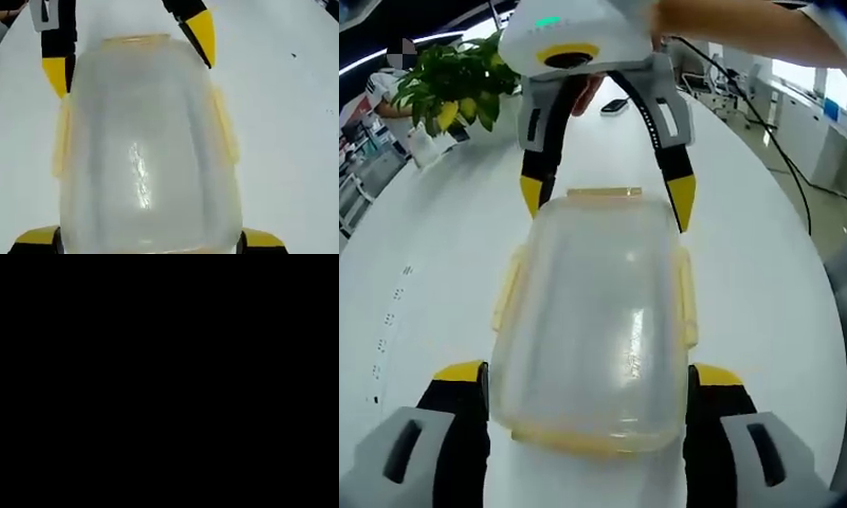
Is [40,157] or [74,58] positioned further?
[40,157]

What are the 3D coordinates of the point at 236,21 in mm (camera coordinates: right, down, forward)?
(134, -203, 320)

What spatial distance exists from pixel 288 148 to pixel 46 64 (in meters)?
0.26

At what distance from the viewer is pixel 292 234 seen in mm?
157

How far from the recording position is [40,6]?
3.90 inches

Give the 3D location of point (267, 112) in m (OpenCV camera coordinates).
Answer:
(0.125, -0.021, 0.224)

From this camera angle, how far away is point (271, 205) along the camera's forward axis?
0.17 m

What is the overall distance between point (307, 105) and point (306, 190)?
0.13m

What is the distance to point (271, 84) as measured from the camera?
24.7cm

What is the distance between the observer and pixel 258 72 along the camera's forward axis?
0.26 meters

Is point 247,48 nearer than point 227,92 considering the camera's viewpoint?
No

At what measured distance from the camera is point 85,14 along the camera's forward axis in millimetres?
306

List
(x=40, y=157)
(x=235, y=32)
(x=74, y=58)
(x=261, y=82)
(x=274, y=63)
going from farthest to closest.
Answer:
(x=235, y=32), (x=274, y=63), (x=261, y=82), (x=40, y=157), (x=74, y=58)

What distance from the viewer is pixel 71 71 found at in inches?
5.36

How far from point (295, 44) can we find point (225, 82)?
0.789ft

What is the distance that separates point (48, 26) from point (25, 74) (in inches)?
7.03

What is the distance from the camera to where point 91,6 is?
12.67 inches

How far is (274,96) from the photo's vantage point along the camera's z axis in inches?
9.33

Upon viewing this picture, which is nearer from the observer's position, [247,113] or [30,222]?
[30,222]

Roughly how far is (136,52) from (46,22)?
95 millimetres

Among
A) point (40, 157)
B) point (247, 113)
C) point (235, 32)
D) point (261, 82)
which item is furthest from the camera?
point (235, 32)

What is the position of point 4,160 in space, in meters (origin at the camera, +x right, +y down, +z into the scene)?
(-0.196, 0.036, 0.167)

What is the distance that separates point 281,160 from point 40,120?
28.8 cm
